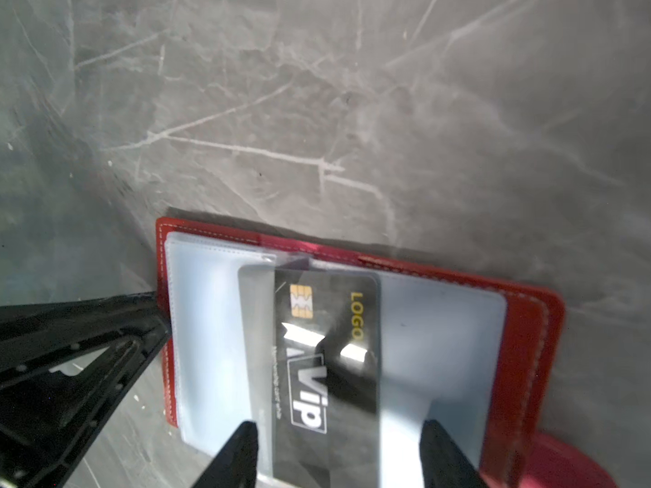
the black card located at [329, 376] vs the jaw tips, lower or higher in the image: Higher.
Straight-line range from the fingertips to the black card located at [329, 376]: 2 cm.
